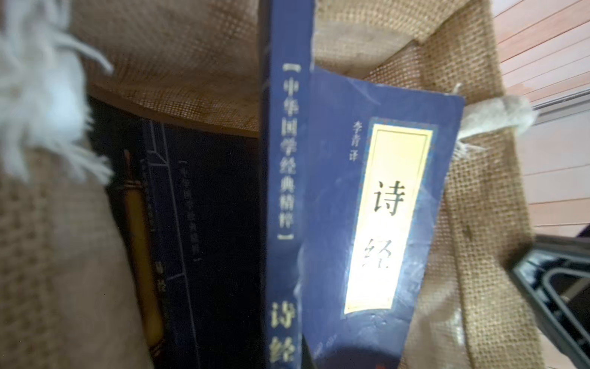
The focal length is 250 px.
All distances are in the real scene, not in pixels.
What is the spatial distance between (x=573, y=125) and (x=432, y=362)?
2.593 feet

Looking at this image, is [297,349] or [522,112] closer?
[297,349]

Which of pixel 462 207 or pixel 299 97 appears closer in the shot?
pixel 299 97

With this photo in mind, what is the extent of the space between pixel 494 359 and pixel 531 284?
3.9cm

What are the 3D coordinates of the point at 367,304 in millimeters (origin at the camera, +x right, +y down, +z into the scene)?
(32, 50, 112)

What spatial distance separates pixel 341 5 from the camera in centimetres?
9.1

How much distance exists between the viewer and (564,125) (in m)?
0.65

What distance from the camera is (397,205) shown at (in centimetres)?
10.8

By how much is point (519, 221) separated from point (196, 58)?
0.15m

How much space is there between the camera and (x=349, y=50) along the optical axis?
117 millimetres

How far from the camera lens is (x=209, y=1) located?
0.07m

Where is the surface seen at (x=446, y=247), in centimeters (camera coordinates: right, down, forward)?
(7.7, 3.0, 13.1)

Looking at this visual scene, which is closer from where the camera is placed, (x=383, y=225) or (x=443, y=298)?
(x=383, y=225)

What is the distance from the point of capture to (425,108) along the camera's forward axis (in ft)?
0.34

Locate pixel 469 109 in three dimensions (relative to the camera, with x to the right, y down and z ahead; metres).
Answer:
(0.076, -0.031, 0.118)

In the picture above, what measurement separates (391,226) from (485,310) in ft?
0.21

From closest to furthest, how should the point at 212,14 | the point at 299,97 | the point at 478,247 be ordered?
1. the point at 299,97
2. the point at 212,14
3. the point at 478,247

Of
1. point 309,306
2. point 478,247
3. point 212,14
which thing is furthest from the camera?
point 478,247

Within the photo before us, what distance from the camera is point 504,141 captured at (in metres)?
0.12

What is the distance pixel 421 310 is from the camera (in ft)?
0.46

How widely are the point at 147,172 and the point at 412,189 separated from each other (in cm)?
11.4

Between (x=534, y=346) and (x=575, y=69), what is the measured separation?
2.231 ft

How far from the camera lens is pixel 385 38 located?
116mm
